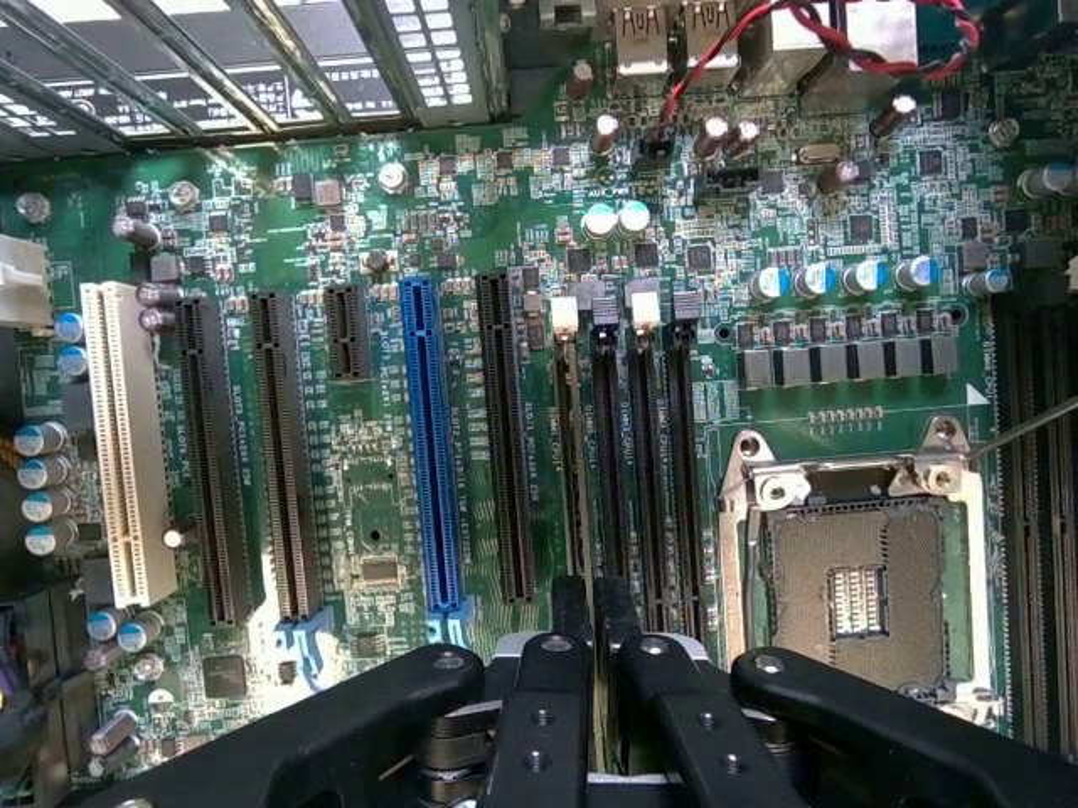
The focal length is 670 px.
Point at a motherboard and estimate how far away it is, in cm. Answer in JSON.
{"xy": [389, 489], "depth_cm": 19.0}
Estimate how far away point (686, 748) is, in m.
0.08
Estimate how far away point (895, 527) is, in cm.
18.9
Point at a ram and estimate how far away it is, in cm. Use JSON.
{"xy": [581, 489], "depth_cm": 18.5}
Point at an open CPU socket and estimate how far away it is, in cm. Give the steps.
Pixel: (859, 581)
Edges: (721, 589), (988, 569)
Span in pixels = √((988 − 721)² + (589 − 569)²) = 268 px
Physical span ≈ 7.9 cm
Depth = focal length × physical span ÷ span in pixels = 670 × 7.9 ÷ 268 = 19.8 cm
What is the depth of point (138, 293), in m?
0.18
